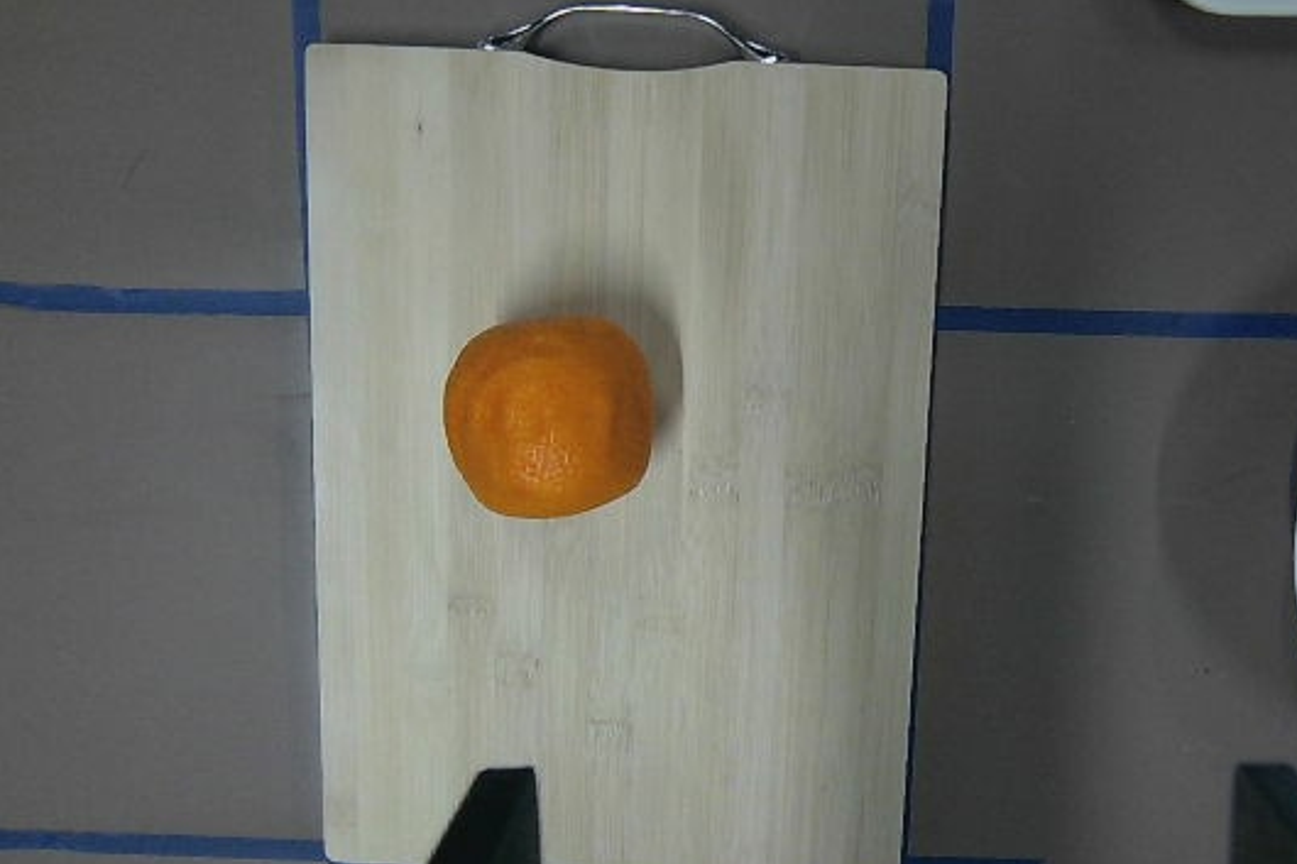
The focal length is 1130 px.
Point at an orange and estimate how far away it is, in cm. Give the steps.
Position in the image: (549, 414)
Endpoints: (444, 417), (657, 417)
Span in the image = 657 - 444 = 213 px
True span ≈ 7.4 cm
Depth = focal length · true span / span in the image = 1130 · 7.4 / 213 = 39.3 cm
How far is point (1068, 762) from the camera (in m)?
0.485
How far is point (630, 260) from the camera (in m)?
0.443
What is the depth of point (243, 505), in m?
0.469
